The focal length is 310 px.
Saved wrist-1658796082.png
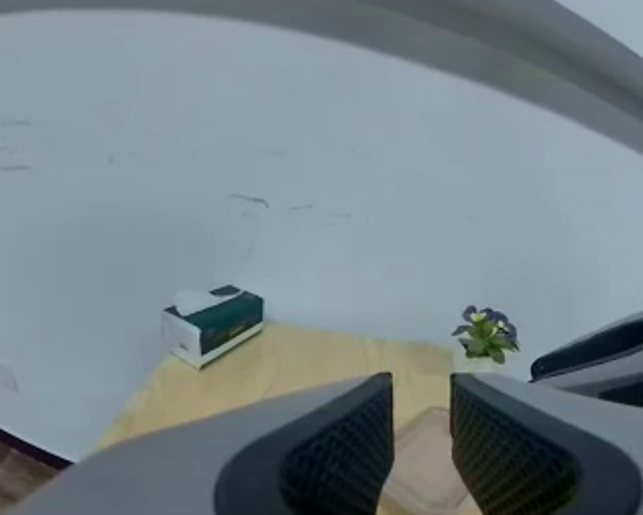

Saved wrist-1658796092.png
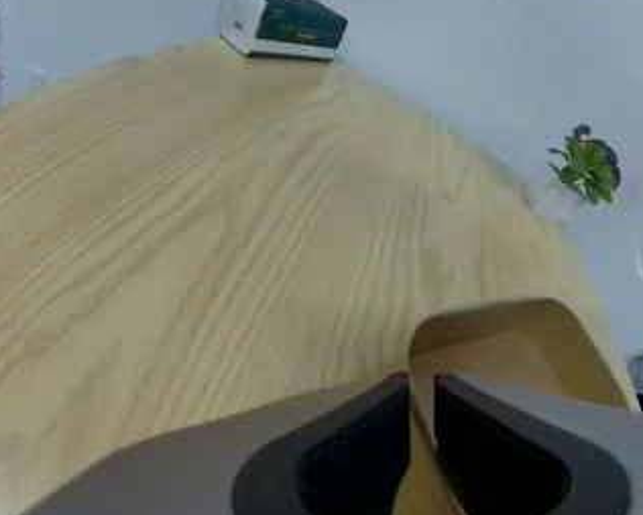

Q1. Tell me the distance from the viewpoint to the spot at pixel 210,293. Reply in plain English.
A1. Close to 15.9 cm.

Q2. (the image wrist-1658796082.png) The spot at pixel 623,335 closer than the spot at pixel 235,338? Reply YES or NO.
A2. YES.

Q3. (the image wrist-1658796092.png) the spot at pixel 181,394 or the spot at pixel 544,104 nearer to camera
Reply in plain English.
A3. the spot at pixel 181,394

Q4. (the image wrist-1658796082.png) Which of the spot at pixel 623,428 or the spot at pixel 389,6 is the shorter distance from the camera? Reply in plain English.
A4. I'd say the spot at pixel 623,428.

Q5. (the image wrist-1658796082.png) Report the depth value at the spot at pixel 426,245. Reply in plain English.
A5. Roughly 62.6 cm from the viewpoint.

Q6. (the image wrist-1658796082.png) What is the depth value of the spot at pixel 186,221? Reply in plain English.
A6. Estimated at 63.0 cm.

